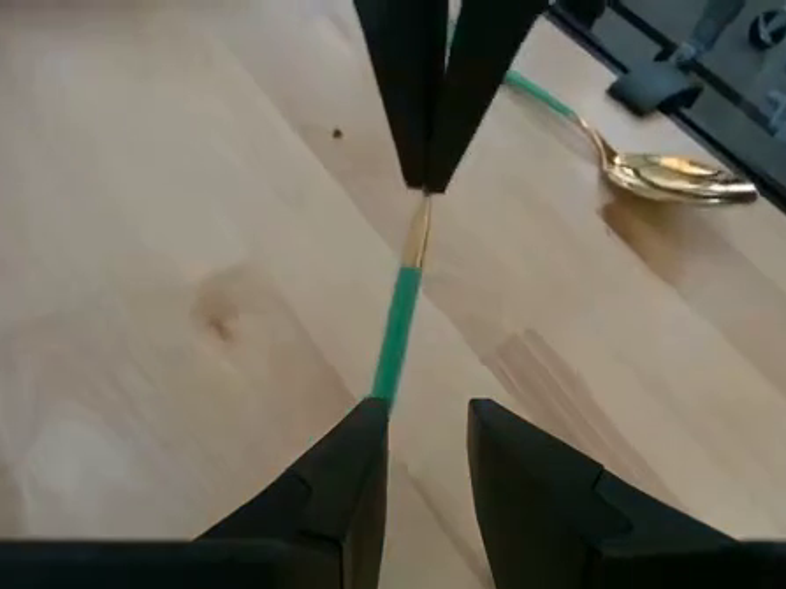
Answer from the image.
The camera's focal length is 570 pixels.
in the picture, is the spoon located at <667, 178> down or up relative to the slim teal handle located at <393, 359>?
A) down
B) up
B)
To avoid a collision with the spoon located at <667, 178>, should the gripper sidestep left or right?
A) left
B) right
A)
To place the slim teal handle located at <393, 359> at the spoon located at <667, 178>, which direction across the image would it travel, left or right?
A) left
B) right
B)
